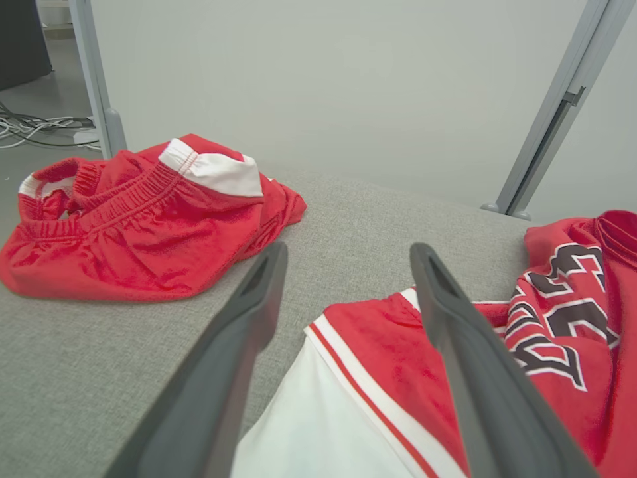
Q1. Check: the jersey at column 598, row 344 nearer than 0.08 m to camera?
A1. No.

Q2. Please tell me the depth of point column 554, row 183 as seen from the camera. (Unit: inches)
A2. 24.3 in or so.

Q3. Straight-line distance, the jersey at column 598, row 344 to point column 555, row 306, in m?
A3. The distance is about 0.034 m.

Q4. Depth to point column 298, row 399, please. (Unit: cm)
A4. Close to 18.4 cm.

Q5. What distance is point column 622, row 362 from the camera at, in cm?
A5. Point column 622, row 362 sits about 16.8 cm away.

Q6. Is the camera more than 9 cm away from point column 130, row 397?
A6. Yes.

